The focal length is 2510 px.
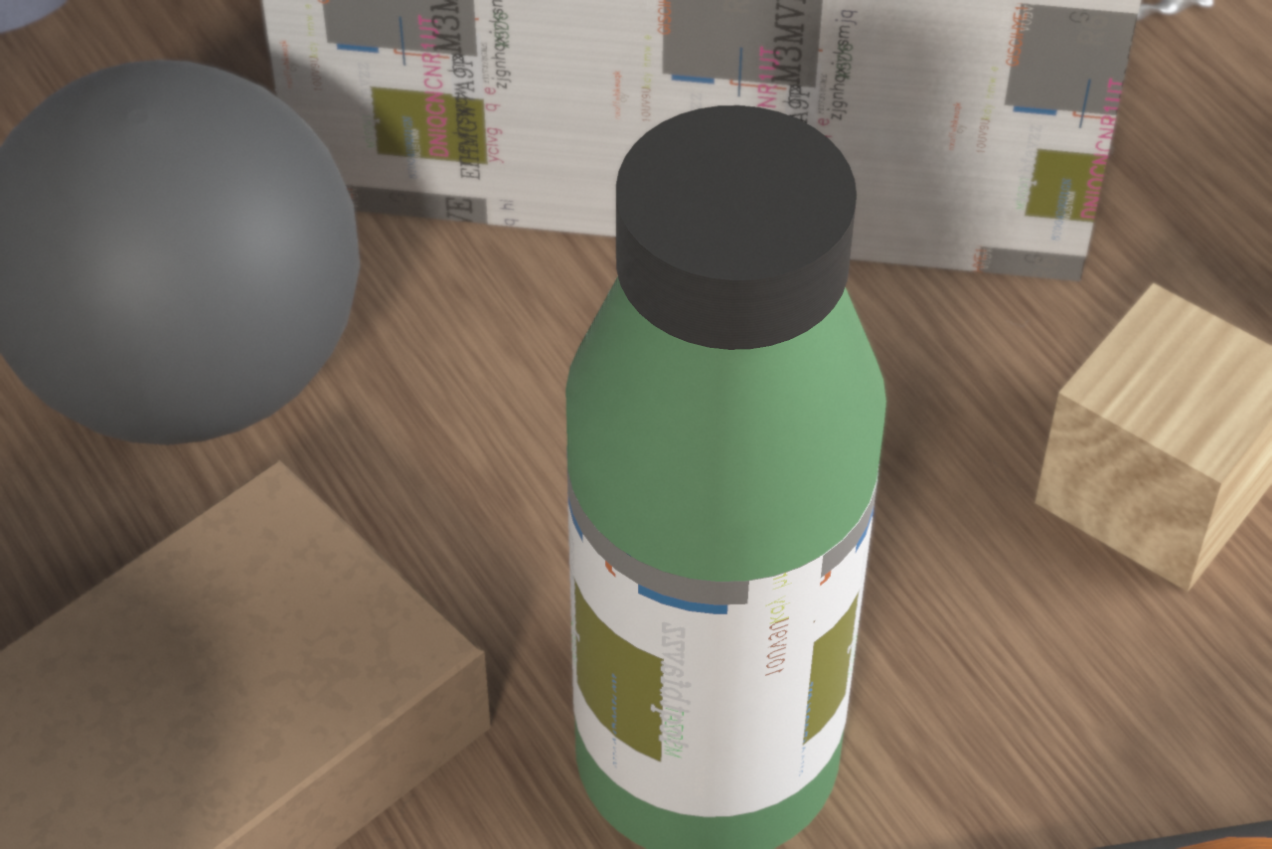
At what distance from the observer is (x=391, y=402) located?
1.512 feet

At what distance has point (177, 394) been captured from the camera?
16.42 inches

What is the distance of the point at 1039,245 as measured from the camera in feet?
1.55

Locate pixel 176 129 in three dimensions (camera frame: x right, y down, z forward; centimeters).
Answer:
(-7.5, -4.8, 41.1)

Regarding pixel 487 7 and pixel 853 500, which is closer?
pixel 853 500

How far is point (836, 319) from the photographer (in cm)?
32.3

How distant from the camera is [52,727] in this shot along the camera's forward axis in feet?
1.28

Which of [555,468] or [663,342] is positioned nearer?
[663,342]

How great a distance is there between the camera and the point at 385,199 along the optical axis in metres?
0.49

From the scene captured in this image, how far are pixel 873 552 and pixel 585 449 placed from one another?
0.12m

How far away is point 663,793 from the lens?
0.39 meters

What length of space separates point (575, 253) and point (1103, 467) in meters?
0.11

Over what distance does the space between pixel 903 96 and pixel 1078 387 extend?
0.06 m

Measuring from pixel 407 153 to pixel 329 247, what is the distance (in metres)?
0.06

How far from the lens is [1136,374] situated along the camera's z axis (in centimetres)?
42.5

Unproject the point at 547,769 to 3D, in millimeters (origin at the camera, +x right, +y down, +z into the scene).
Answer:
(-15, 57, 413)
